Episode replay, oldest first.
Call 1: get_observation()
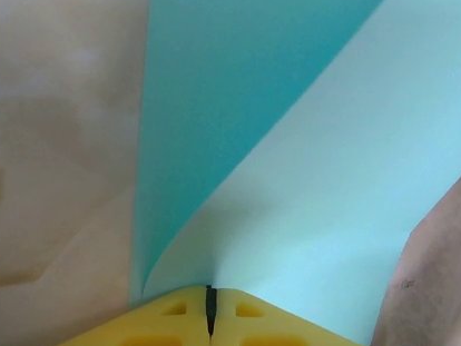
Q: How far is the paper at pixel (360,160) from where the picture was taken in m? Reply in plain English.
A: Roughly 0.118 m.
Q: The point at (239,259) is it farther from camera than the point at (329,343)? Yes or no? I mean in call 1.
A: yes
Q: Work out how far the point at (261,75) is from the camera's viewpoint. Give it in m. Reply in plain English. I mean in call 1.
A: About 0.086 m.
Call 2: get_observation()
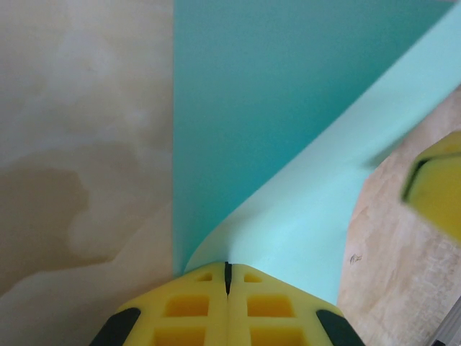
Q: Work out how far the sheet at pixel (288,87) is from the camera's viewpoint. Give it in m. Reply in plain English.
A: Approximately 0.087 m.
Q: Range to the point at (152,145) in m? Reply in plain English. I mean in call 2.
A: 0.069 m.
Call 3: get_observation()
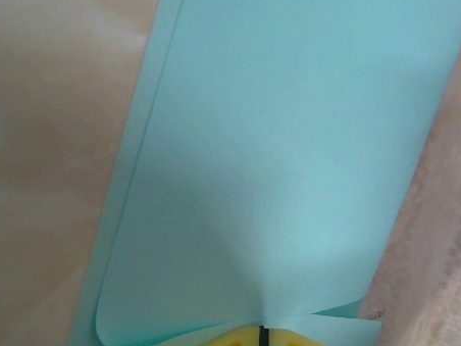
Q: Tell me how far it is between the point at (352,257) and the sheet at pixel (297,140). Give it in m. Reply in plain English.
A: Approximately 0.052 m.
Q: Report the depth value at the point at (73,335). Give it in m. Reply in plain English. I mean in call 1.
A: The depth is 0.077 m.
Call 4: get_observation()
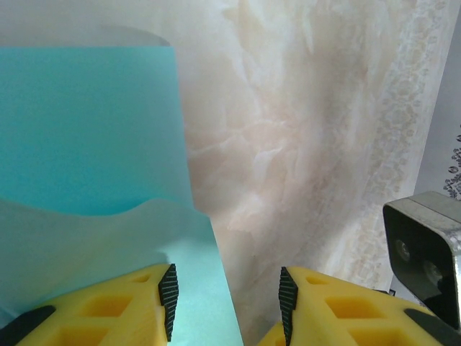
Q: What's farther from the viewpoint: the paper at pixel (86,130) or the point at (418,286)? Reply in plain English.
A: It's the point at (418,286).
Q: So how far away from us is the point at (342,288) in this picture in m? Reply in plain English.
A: Approximately 0.073 m.
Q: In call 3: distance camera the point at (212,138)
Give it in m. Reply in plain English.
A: 0.070 m, roughly.
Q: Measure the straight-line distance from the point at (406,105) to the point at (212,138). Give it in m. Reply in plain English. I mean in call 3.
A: My estimate is 0.077 m.
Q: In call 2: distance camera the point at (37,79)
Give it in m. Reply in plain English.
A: Approximately 0.052 m.
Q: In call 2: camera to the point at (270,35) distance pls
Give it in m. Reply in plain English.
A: 0.079 m, roughly.
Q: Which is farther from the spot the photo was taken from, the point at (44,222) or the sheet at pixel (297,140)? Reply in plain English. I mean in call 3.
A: It would be the sheet at pixel (297,140).
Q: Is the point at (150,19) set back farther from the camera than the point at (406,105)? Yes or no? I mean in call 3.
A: no
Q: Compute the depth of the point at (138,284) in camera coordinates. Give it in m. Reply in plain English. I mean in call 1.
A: The point at (138,284) sits about 0.083 m away.
